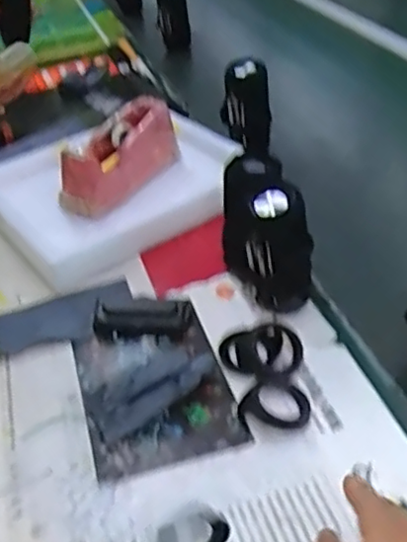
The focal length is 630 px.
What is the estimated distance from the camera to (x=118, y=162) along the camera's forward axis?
0.871 m

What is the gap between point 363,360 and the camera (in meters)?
0.648

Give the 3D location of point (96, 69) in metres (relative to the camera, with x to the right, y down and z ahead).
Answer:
(-0.226, -0.427, 1.294)

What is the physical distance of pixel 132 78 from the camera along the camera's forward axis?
50.82 inches

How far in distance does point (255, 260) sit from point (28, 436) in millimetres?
287

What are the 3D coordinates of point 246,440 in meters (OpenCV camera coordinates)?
(0.039, 0.154, 0.590)

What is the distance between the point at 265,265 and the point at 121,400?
204mm

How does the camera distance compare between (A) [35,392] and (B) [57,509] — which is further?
(A) [35,392]

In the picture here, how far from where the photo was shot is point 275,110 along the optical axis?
1131 millimetres

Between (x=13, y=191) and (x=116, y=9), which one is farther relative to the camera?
(x=116, y=9)

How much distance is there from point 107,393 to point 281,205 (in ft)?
0.828

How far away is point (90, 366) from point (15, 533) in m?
0.185

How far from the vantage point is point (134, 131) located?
888 mm

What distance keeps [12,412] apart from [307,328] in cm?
31.8

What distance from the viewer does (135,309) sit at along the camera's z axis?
0.688m

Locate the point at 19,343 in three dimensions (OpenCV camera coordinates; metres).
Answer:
(-0.210, 0.082, 0.711)

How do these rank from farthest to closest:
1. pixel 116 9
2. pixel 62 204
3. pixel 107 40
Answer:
1. pixel 116 9
2. pixel 107 40
3. pixel 62 204

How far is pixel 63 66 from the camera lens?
1.418 metres

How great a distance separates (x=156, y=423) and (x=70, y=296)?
8.50 inches

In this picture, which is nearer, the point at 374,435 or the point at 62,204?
the point at 374,435

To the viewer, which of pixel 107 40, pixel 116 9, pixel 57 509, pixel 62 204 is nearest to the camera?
pixel 57 509

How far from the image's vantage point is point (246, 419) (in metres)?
0.602

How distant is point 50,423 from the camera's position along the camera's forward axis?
2.022 ft
